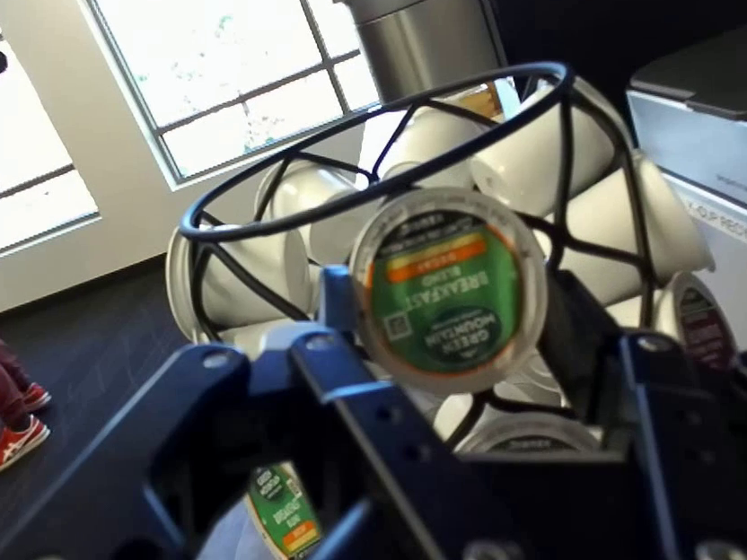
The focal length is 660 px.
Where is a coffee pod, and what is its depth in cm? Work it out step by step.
Location: (449, 276)
Edges: (436, 188), (464, 392)
Apparent size = √((464 - 436)² + (392 - 188)²) = 206 px
True size ≈ 4.9 cm
Depth = focal length × true size / apparent size = 660 × 4.9 / 206 = 15.7 cm
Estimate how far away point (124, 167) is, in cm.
426.6
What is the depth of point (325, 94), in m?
4.061
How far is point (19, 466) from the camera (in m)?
2.738
